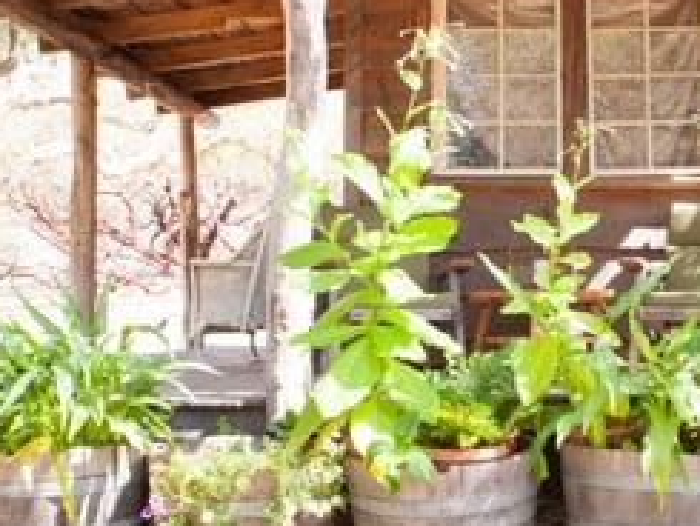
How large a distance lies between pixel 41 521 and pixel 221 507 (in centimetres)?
62

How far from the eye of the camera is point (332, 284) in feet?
10.5

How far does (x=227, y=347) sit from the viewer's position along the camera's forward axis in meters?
8.94

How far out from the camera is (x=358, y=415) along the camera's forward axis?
318 centimetres

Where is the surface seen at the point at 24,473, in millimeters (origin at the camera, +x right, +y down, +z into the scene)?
(-1071, 701, 3406)

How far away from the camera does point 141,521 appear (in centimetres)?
366

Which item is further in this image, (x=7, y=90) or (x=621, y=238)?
(x=7, y=90)

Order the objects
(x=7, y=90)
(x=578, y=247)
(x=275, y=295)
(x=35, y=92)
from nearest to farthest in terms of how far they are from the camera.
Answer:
(x=275, y=295), (x=578, y=247), (x=7, y=90), (x=35, y=92)

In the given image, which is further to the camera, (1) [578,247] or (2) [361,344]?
(1) [578,247]

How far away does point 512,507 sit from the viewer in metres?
3.35

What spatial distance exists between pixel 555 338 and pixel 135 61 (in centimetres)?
614

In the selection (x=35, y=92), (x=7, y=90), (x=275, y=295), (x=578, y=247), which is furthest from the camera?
(x=35, y=92)

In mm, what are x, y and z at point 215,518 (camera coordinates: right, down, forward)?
(-433, 850, 3303)

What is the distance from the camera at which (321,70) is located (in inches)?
163

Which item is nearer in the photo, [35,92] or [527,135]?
[527,135]

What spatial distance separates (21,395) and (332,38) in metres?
5.57

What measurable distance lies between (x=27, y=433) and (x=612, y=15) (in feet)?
15.5

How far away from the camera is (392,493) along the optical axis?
10.7 feet

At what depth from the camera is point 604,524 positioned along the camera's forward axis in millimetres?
3296

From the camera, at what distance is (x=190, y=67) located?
9059 mm

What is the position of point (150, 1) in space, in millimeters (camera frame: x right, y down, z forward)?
(-1431, -1914, 7226)

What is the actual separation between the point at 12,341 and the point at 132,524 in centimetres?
78

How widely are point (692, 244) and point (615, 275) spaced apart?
22.6 inches
